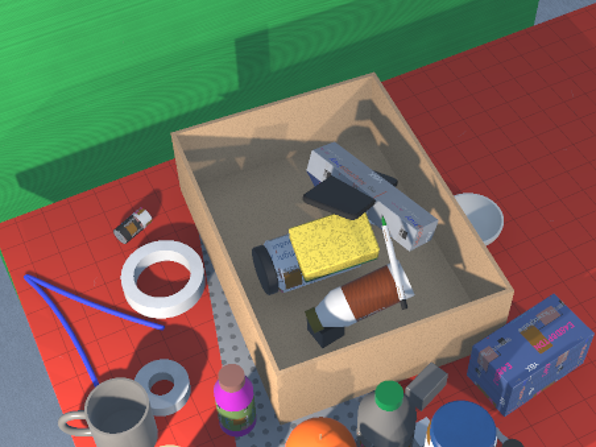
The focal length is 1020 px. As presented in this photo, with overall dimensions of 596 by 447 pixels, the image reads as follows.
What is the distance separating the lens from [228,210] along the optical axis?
4.715 ft

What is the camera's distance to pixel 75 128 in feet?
5.208

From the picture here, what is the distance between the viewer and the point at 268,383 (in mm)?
1221

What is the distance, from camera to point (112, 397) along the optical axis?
4.003 feet

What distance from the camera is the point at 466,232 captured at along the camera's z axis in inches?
50.28

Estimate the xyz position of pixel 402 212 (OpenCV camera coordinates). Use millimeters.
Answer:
(132, -13, 1281)

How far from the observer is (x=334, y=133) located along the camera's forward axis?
1493 millimetres

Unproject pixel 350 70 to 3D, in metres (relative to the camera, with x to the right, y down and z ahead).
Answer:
(0.091, -0.267, 1.781)

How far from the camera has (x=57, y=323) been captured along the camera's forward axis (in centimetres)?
133.2

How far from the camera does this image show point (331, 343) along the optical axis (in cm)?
130.1

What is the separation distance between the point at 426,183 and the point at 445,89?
0.276 metres

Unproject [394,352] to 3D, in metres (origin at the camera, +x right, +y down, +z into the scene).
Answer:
(0.114, 0.152, 1.207)

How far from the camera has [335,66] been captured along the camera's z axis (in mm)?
1756
